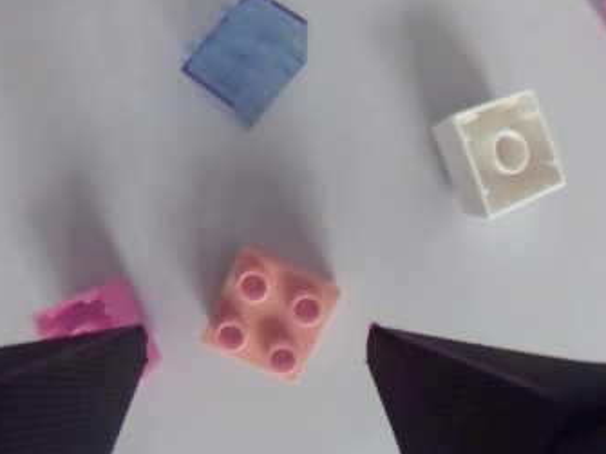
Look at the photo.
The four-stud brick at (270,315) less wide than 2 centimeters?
no
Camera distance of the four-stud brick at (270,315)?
11.4 centimeters
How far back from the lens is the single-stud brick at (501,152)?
10.6 centimeters
